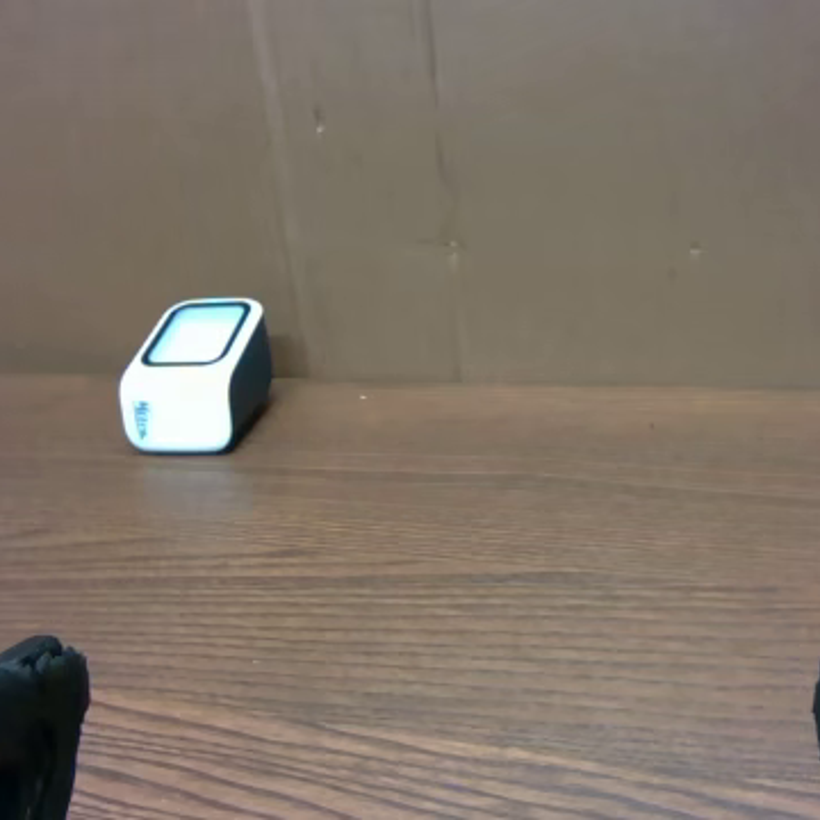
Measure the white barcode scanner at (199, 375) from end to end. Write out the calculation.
Physical size ≈ 11.1 cm
Edges: (124, 375), (269, 375)
Size in pixels = 269 − 124 = 145 px
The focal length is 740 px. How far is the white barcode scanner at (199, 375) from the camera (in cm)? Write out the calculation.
Depth = focal length × physical size / size in pixels = 740 × 11.1 / 145 = 56.6 cm
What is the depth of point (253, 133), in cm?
61.3
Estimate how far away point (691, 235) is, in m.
0.562
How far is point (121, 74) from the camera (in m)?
0.621
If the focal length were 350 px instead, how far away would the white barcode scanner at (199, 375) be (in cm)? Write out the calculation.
Depth = focal length × physical size / size in pixels = 350 × 11.1 / 145 = 26.8 cm
